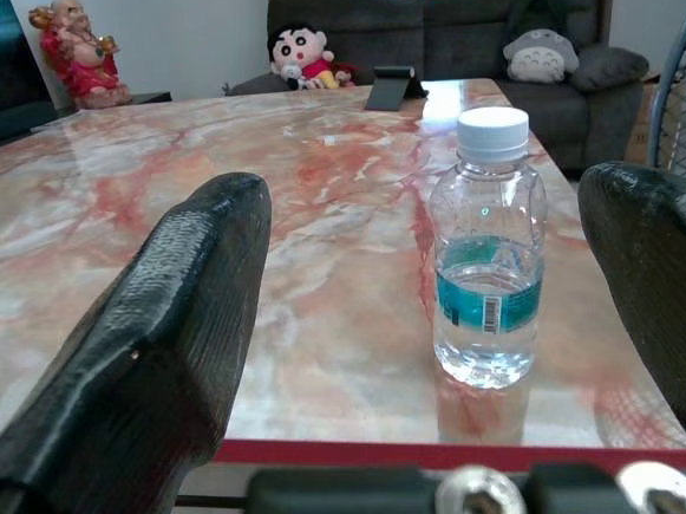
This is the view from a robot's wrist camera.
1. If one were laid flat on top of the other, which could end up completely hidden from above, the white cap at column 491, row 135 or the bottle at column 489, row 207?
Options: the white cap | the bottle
the white cap
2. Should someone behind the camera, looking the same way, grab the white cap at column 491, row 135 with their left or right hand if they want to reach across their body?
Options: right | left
left
